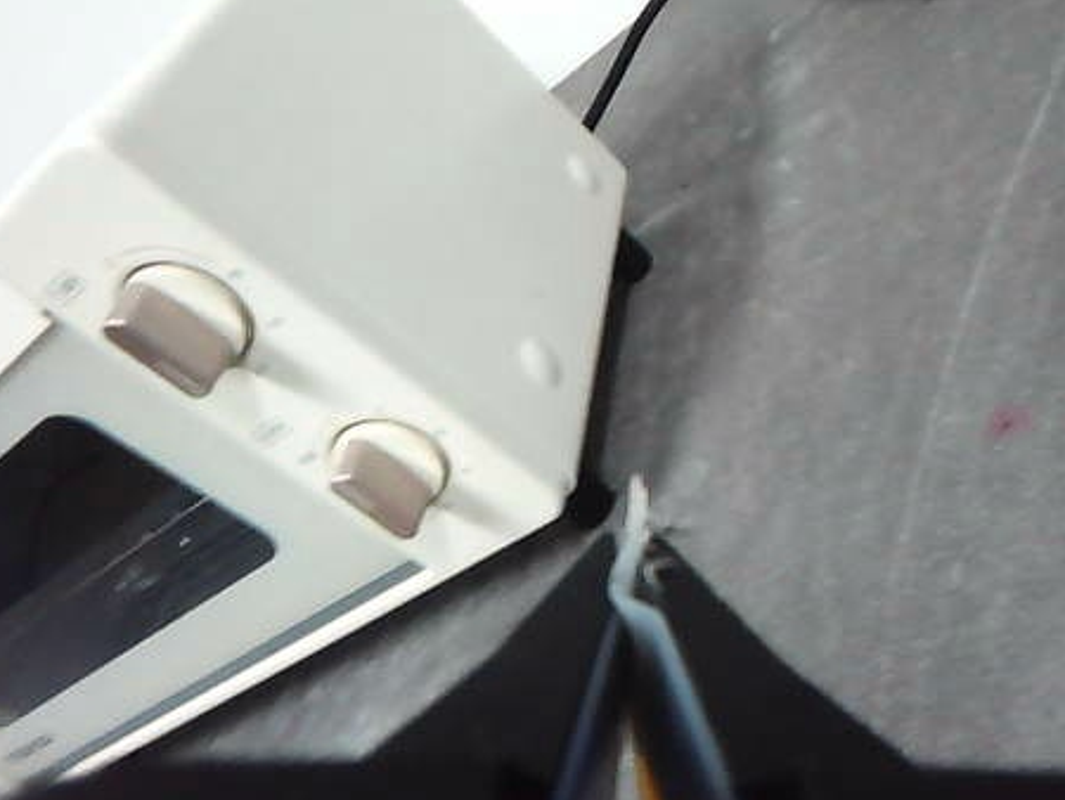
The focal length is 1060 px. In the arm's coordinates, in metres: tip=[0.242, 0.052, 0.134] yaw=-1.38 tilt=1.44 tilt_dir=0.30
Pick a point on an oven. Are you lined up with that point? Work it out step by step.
Oven: at (379, 119)
Going straight down, the gripper lands: below the picture
Gap right in the picture ≈ -0.082 m
Gap up in the picture ≈ 0.241 m
Picture right, in the arm's axes = (cos(yaw), sin(yaw)) = (cos(-1.38), sin(-1.38)) = (0.190, -0.982)
Picture up, in the arm's axes = (-sin(yaw), cos(yaw)) = (0.982, 0.190)
Move = gap right × picture right + gap up × picture up = -0.082 × (0.190, -0.982) + 0.241 × (0.982, 0.190) = (0.221, 0.126) m
Goal = tip + move = (0.242, 0.052) + (0.221, 0.126) = (0.463, 0.178) m
Distance to move = √(0.221² + 0.126²) = 0.254 m
Lined up (within 0.02 m)? 0.254 ≥ 0.02, so no
